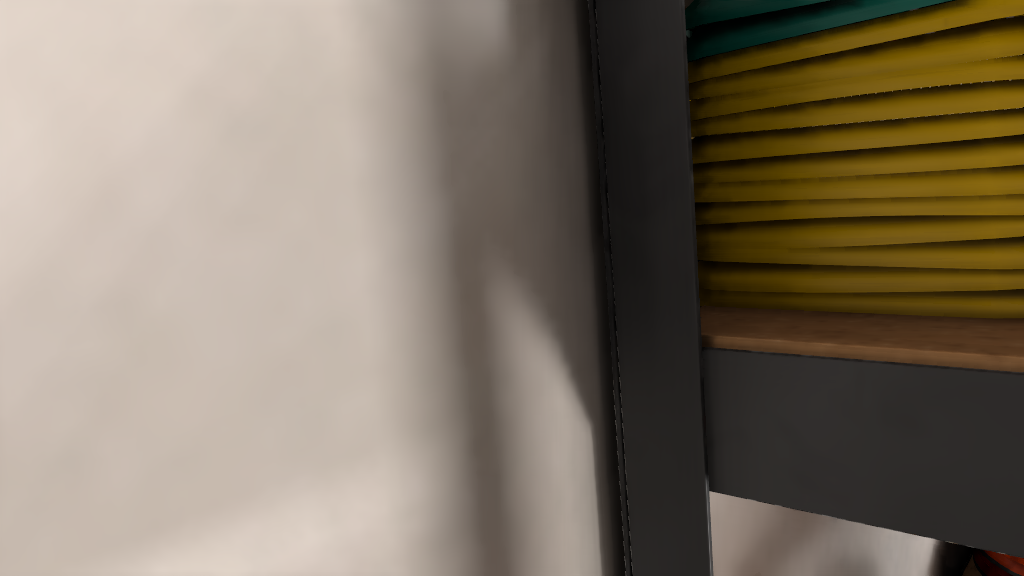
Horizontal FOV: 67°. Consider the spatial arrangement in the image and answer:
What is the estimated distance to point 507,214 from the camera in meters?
0.247

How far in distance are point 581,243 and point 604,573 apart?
0.126 metres

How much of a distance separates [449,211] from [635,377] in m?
0.096

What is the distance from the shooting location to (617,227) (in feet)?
0.892

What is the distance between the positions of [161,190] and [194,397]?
0.045 metres

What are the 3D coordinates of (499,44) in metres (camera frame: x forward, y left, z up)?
(0.243, 0.004, 0.076)

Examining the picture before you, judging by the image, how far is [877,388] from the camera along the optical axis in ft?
0.740

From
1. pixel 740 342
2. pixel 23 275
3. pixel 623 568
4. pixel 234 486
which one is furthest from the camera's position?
pixel 623 568

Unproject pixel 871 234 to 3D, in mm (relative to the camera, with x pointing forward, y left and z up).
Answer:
(271, -126, 19)

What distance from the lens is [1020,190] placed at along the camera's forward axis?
24.3 cm

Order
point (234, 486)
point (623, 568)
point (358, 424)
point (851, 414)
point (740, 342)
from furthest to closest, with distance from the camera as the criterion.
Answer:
point (623, 568) > point (740, 342) > point (851, 414) > point (358, 424) > point (234, 486)

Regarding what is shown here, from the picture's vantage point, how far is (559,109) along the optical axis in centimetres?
26.6

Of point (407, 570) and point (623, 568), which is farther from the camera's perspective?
point (623, 568)

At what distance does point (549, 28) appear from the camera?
0.261 metres

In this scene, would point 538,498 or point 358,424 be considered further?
point 538,498

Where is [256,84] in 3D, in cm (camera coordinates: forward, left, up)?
(18.0, 5.9, 4.7)

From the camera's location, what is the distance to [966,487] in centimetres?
21.4

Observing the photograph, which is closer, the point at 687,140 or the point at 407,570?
the point at 407,570

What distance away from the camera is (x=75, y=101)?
5.95 inches

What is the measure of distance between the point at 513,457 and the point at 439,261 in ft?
0.235

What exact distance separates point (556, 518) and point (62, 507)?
6.38 inches

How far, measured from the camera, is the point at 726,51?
0.297 m

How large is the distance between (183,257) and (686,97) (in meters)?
0.160
